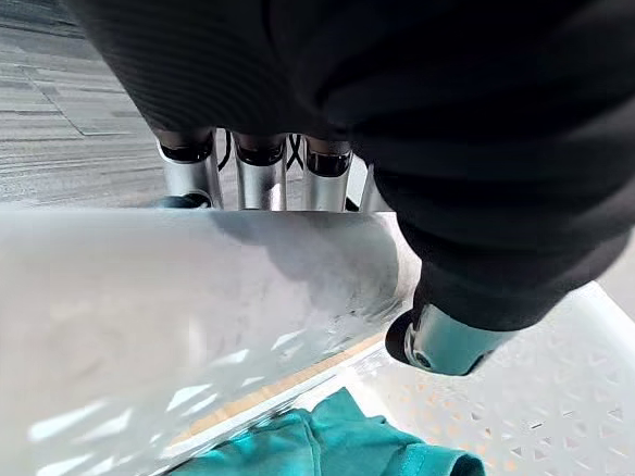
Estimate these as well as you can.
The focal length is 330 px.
Quick one: depth of the surface at 21,20?
A. 43.8 centimeters B. 426.6 centimeters C. 93.6 centimeters D. 199.8 centimeters
C
Is the surface at 237,352 further back in the scene than the surface at 260,183?
A. Yes B. No
B
how far away is the surface at 207,86 from the camera in this shot
A. 8.1 centimeters B. 2.2 centimeters C. 4.2 centimeters
A
the depth at the surface at 277,246?
A. 8.6 centimeters B. 14.1 centimeters
A
